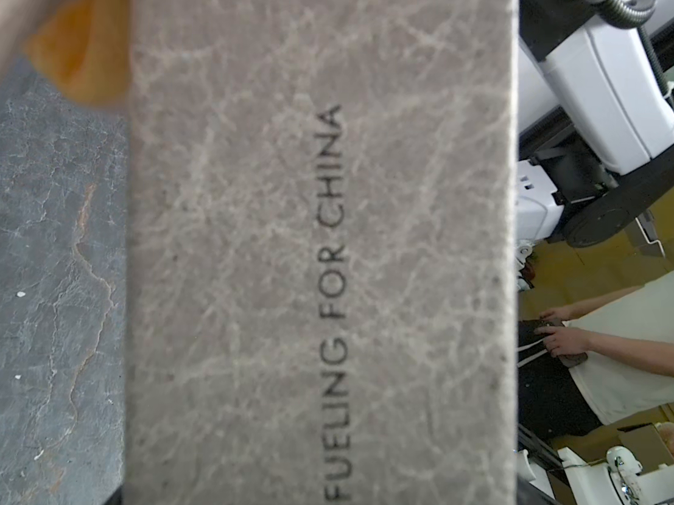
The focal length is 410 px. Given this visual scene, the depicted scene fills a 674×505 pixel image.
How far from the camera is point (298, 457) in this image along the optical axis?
0.223 ft

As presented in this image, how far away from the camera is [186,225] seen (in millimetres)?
65

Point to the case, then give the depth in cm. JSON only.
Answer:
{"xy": [320, 237], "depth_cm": 6.6}

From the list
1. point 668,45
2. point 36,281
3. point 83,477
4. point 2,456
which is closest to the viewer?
point 2,456

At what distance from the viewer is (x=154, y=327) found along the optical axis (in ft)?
0.215

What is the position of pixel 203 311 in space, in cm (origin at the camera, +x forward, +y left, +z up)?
(6.6, 2.2, -0.9)

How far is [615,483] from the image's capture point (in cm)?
78.3

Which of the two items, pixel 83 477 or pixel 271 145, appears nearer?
pixel 271 145

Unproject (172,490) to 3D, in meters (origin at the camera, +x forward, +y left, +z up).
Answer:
(0.067, 0.027, -0.036)

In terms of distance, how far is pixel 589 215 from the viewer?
0.357 metres

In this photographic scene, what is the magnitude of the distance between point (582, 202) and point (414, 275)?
35.4 cm

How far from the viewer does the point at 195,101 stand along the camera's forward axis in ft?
0.210

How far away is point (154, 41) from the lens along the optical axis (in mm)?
63

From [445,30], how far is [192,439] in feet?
0.243

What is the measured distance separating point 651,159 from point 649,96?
5.7cm

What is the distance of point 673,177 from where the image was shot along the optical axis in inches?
12.56

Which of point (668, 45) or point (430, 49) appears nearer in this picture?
point (430, 49)

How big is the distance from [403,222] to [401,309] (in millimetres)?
13
